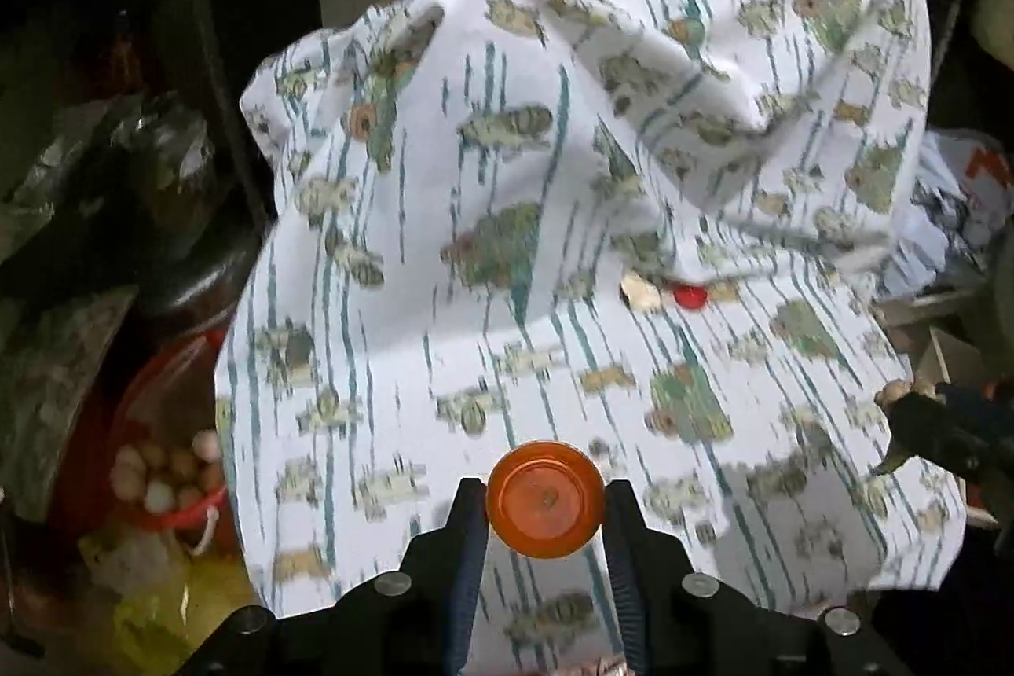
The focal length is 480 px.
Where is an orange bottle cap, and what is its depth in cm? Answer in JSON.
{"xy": [547, 509], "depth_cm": 11.8}
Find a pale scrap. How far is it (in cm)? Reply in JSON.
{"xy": [641, 293], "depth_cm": 40.7}
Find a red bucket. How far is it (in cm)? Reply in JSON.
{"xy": [166, 474], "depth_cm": 42.1}
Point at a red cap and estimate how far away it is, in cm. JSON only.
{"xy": [690, 295], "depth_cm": 42.0}
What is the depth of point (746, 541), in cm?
28.5
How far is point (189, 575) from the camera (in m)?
0.365
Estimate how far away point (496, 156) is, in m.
0.256
